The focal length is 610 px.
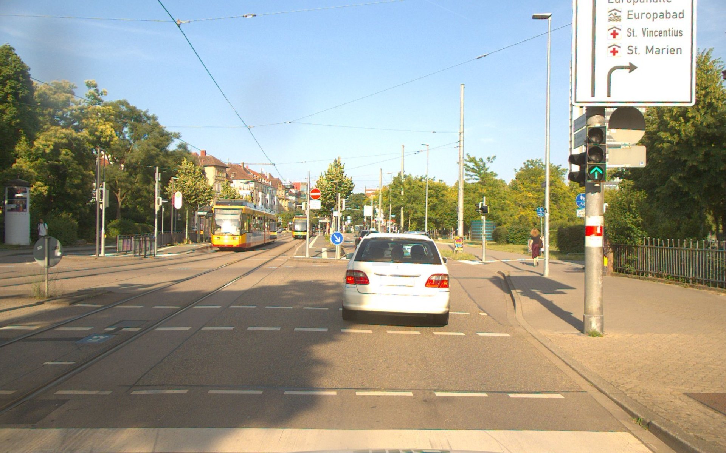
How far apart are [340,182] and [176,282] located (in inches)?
1196

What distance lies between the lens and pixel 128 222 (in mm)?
63429

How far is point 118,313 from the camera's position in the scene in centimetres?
1067

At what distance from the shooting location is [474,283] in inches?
759

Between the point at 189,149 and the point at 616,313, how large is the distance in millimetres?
64363

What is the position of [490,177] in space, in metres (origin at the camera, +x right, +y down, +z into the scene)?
(12.00, -4.33, 60.43)

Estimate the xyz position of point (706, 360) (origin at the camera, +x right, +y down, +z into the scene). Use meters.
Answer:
(4.04, 1.57, 7.30)

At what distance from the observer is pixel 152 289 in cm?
1505

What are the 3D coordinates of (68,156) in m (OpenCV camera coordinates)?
(-21.61, -4.57, 43.86)

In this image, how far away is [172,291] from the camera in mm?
14498

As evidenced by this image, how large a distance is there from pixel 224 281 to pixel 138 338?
923cm

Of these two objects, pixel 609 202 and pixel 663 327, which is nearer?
pixel 663 327

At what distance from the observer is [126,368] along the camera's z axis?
6.60m

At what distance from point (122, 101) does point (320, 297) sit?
188ft

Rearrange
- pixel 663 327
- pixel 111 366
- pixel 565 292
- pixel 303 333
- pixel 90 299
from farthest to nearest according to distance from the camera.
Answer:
pixel 565 292, pixel 90 299, pixel 663 327, pixel 303 333, pixel 111 366

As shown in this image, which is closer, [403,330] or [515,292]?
[403,330]

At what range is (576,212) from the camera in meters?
24.8

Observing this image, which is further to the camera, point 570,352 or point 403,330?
point 403,330

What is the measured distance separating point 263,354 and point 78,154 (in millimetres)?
46443

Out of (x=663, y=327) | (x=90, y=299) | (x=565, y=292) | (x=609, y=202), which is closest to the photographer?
(x=663, y=327)

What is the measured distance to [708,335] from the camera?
901cm

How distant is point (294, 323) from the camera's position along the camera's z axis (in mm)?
9767

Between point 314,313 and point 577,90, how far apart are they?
18.5 feet
